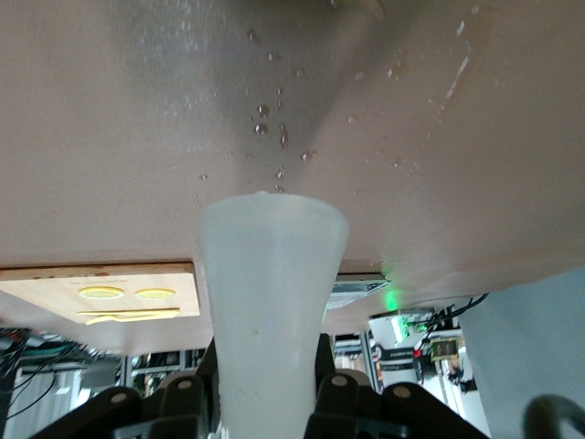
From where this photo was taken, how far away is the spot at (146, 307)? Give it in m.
0.652 meters
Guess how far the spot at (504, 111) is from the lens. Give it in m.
0.248 meters
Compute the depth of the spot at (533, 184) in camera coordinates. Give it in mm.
368 millimeters
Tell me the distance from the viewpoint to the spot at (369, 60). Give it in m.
0.195 meters
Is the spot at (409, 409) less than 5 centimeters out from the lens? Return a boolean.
false
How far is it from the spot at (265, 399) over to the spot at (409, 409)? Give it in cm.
5.0 centimeters
